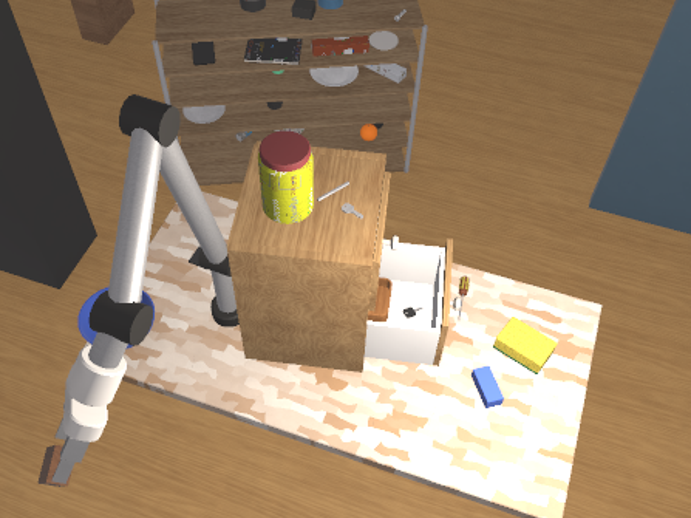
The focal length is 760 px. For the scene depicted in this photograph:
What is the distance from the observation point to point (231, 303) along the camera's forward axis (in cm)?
153.6

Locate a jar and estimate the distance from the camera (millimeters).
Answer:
[286,177], 1191 millimeters

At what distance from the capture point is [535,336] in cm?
153.7

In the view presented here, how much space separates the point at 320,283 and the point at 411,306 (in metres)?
0.36

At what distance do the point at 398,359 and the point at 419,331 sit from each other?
116 millimetres

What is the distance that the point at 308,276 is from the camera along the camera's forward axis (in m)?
1.28

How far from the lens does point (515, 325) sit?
1.55 metres

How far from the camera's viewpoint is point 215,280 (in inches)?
58.07

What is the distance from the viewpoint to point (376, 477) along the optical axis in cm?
229.9

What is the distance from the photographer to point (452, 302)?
1512 millimetres

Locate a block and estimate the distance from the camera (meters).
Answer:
(487,387), 1.476 meters

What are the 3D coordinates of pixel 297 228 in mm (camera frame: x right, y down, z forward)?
(-81, -52, 1283)

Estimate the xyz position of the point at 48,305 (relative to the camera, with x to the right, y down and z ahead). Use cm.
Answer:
(-105.2, 16.5, 265.2)

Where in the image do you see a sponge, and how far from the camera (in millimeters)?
(524,345), 1523 millimeters

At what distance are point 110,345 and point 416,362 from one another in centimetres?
70.0

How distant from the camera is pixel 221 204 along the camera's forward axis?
178.4 centimetres

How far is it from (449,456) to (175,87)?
1.85 metres
